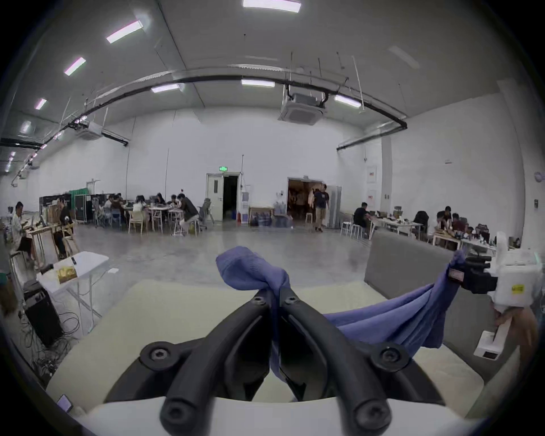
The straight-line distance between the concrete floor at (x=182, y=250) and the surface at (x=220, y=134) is 5.22 m.
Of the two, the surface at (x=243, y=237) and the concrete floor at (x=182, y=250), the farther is the surface at (x=243, y=237).
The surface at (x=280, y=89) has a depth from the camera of 4.73 m.
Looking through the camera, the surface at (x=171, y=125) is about 5.62 m away.
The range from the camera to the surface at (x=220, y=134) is 6.09 m.
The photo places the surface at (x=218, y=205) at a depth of 6.62 m.
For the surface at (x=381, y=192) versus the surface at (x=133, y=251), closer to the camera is the surface at (x=133, y=251).
